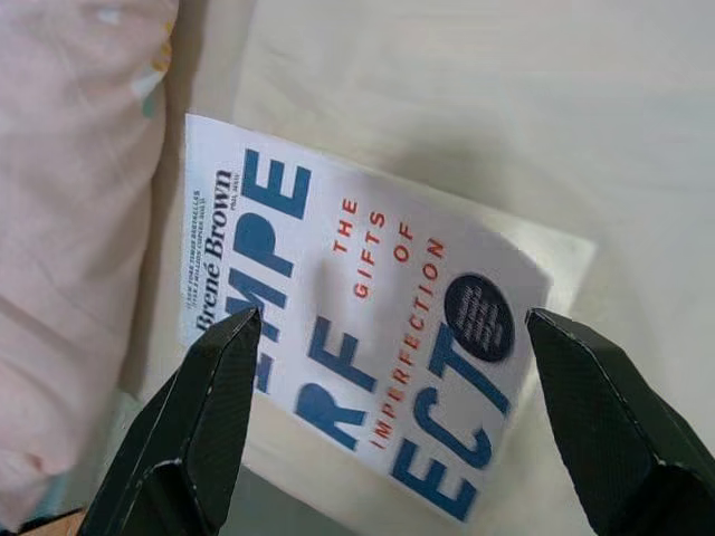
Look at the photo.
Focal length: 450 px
[INFO] depth order the spot at (363, 66) vs the spot at (634, 153) - farther: The spot at (363, 66)
[INFO] estimated depth of the spot at (135, 302): 36.3 cm
[INFO] closer to camera (the spot at (591, 163) vs the spot at (454, 313)): The spot at (454, 313)
[INFO] deeper object, the spot at (35, 352) vs the spot at (392, 453): The spot at (35, 352)
